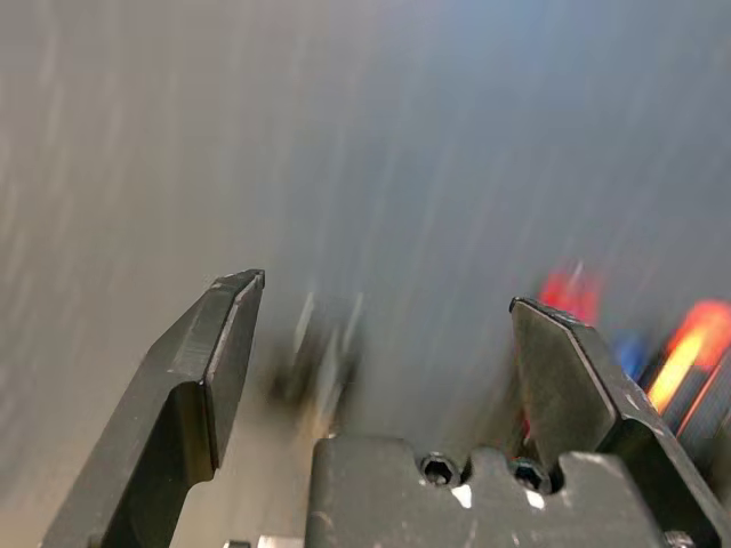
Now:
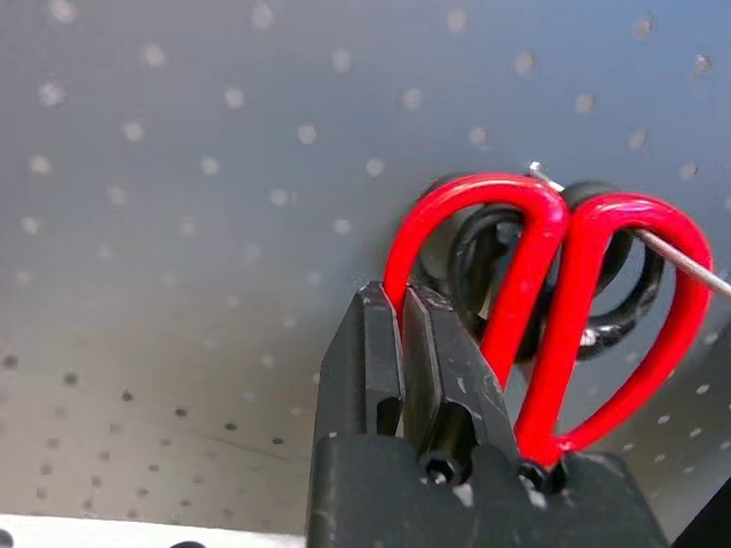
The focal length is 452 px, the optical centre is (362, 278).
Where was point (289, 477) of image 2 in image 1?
[272, 523]
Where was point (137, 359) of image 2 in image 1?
hidden
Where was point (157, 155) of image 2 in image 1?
[119, 345]
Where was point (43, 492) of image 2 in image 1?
out of view
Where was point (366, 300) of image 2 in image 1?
on the gripper
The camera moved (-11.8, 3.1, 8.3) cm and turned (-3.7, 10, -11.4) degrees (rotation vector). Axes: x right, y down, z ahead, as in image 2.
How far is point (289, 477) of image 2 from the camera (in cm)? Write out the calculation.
Same point in image 1: (272, 523)
Lens distortion: small
With the camera's turn undone = (272, 523) rotated by (3.7, -10, 11.4) degrees = (145, 469)
Shift in x = 145 - 289 = -144 px
Pixels from centre = 145 - 362 = -217 px
Depth = (focal length * move right - pixels from centre * move ahead) / shift = (452 * (-11.8) - (-217) * 8.3) / (-144) = (-5333.6 - (-1801.1)) / (-144) = -3532.5 / (-144) = 24.5 cm
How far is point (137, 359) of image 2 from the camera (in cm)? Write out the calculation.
Same point in image 1: hidden, so can't triangulate
Depth by eye ~ 19.3 cm
